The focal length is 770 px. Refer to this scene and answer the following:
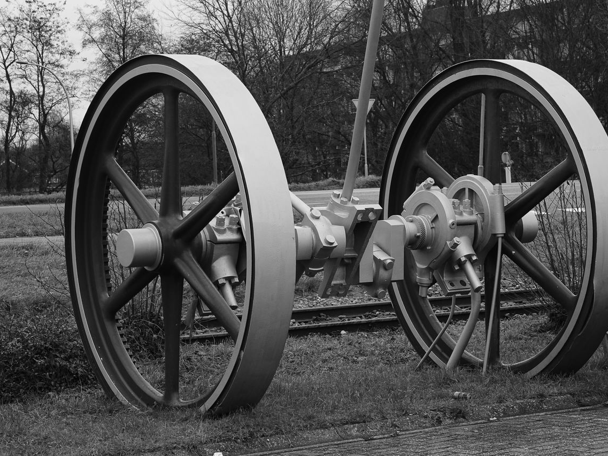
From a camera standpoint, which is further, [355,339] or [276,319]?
[355,339]

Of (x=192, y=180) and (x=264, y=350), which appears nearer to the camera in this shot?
(x=264, y=350)

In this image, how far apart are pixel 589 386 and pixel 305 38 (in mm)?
28894

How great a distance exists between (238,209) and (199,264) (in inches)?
14.3

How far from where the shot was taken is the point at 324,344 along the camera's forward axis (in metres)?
6.78

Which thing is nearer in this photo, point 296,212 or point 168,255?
point 168,255

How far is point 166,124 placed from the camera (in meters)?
4.39

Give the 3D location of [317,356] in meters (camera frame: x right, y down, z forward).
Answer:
(0.11, 1.06, 6.34)

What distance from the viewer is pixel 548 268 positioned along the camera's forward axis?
23.6ft

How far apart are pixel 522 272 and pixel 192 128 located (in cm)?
2552

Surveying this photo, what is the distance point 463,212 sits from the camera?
16.2 ft

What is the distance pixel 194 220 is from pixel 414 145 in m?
2.33

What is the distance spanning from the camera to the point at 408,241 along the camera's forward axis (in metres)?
4.91

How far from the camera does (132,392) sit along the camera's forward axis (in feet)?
14.9

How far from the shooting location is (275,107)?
3265 centimetres

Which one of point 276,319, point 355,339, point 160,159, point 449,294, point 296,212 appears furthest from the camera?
point 160,159

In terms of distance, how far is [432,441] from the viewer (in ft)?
12.8

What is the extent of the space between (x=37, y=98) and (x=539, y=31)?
2063 centimetres

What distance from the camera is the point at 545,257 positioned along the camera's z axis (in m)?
8.07

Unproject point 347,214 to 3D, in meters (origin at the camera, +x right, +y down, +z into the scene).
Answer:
(0.24, -0.07, 4.26)

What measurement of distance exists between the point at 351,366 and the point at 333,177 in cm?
3218

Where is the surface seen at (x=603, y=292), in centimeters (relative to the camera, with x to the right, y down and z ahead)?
(165, 36, 425)

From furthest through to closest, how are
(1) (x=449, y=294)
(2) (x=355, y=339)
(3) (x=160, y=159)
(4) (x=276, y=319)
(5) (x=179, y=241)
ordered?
(3) (x=160, y=159), (2) (x=355, y=339), (1) (x=449, y=294), (5) (x=179, y=241), (4) (x=276, y=319)
